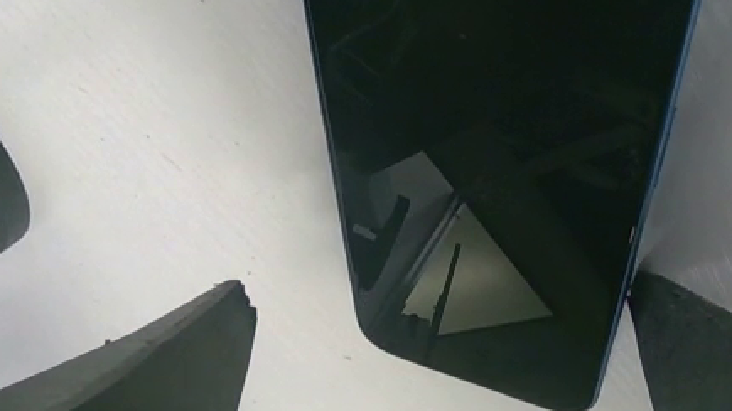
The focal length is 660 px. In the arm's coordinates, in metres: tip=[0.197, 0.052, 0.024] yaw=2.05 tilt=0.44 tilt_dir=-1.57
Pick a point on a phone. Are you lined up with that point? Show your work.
Phone: pixel (498, 101)
Spot straight below the gripper: (460, 257)
Gap right in the picture ≈ 0.008 m
Gap up in the picture ≈ 0.044 m
Picture right, in the arm's axes = (cos(yaw), sin(yaw)) = (cos(2.05), sin(2.05)) = (-0.461, 0.887)
Picture up, in the arm's axes = (-sin(yaw), cos(yaw)) = (-0.887, -0.461)
Move = gap right × picture right + gap up × picture up = 0.008 × (-0.461, 0.887) + 0.044 × (-0.887, -0.461) = (-0.043, -0.013) m
Target = tip + move = (0.197, 0.052) + (-0.043, -0.013) = (0.154, 0.039) m
Length of the move = √((-0.043)² + (-0.013)²) = 0.045 m
Lined up (within 0.02 m)? 0.045 ≥ 0.02, so no
